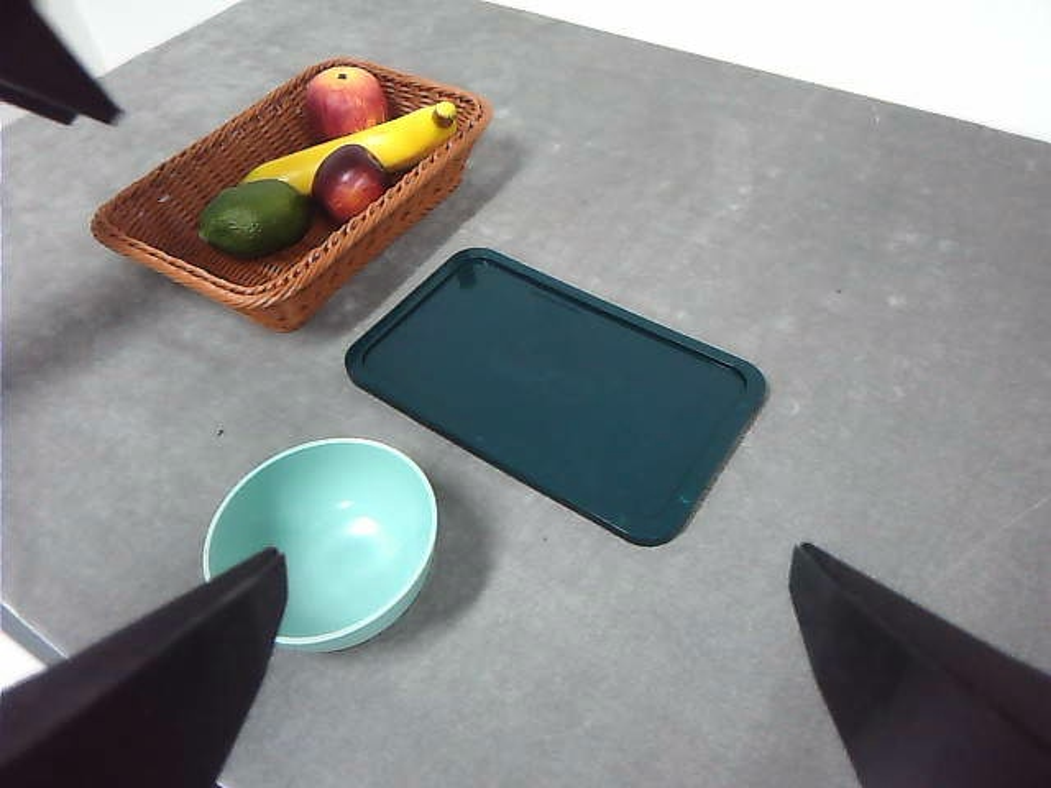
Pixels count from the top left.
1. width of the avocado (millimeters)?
59
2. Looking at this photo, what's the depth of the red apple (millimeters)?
656
